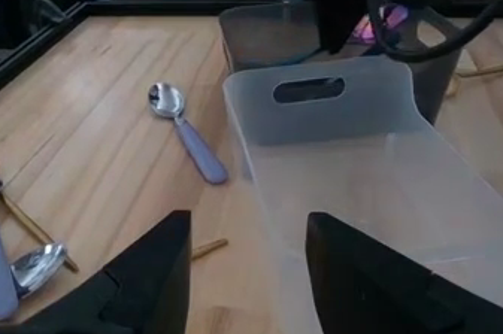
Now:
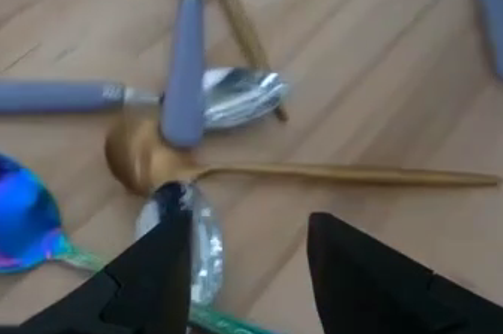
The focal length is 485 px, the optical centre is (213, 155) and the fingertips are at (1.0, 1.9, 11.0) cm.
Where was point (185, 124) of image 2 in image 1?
[4, 302]
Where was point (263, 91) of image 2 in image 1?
[52, 256]
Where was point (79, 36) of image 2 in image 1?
out of view
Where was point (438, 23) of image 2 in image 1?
[164, 167]
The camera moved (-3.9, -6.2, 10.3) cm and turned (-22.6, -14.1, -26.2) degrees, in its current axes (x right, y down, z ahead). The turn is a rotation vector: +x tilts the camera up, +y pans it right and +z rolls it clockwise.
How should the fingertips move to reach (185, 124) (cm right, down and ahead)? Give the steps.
Same point in image 1: (4, 302)
Lens distortion: small
Without the rotation = (4, 302) rotated by (22.6, 14.1, 26.2) degrees = (135, 36)
Disparity in y = 36 - 124 = -88 px
Pixels from centre = 36 - 155 = -119 px
Depth = (focal length * move down - pixels from centre * move ahead) / disparity = (485 * (-6.2) - (-119) * 10.3) / (-88) = (-3007 - (-1225.7)) / (-88) = -1781.3 / (-88) = 20.2 cm
Right of the camera = (x - centre x) * depth / focal length = (185 - 213) * 20.2 / 485 = -1.2 cm
Down from the camera = (y - centre y) * depth / focal length = (124 - 155) * 20.2 / 485 = -1.3 cm
From the fingertips = (right, down, depth) - fingertips = (-1.2, -1.3, 20.2) - (1.0, 1.9, 11.0) = (-2.2, -3.2, 9.2) cm
Would the fingertips close on that exact spot? no
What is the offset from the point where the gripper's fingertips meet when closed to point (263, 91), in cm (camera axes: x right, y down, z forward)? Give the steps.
Same point in image 1: (52, 256)
Lens distortion: small
Without the rotation = (52, 256) rotated by (22.6, 14.1, 26.2) degrees = (189, 15)
Disparity in y = 15 - 91 = -76 px
Pixels from centre = 15 - 155 = -140 px
Depth = (focal length * move down - pixels from centre * move ahead) / disparity = (485 * (-6.2) - (-140) * 10.3) / (-76) = (-3007 - (-1442)) / (-76) = -1565 / (-76) = 20.6 cm
Right of the camera = (x - centre x) * depth / focal length = (263 - 213) * 20.6 / 485 = 2.1 cm
Down from the camera = (y - centre y) * depth / focal length = (91 - 155) * 20.6 / 485 = -2.7 cm
From the fingertips = (right, down, depth) - fingertips = (2.1, -2.7, 20.6) - (1.0, 1.9, 11.0) = (1.1, -4.6, 9.6) cm
Would the fingertips close on that exact spot? no
